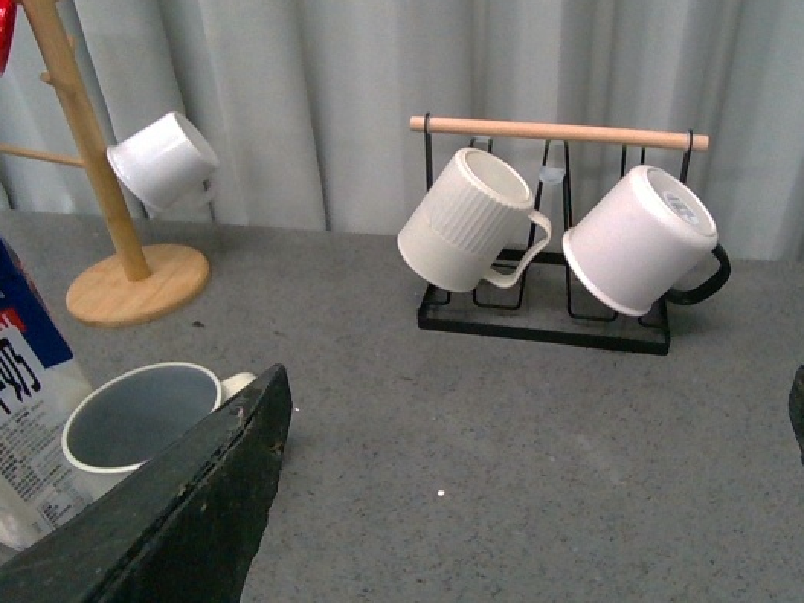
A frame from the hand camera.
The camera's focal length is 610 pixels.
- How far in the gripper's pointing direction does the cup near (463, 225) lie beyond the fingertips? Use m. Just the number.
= 0.347
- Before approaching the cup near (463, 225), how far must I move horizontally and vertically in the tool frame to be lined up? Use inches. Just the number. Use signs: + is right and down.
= (-0.8, 6.2)
